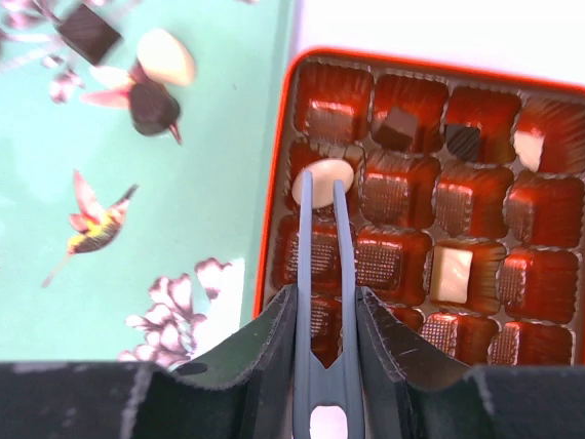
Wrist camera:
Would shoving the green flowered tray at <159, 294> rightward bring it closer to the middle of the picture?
yes
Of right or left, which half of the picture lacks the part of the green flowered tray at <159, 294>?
right
